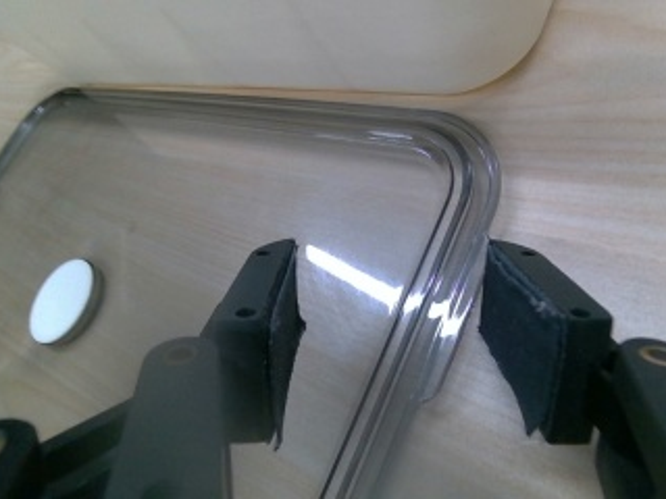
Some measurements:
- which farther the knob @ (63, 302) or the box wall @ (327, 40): knob
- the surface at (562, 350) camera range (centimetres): 6.8
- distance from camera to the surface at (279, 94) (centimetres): 17.8
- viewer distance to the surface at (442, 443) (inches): 4.0
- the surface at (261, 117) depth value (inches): 7.1
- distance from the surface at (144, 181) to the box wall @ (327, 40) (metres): 0.110
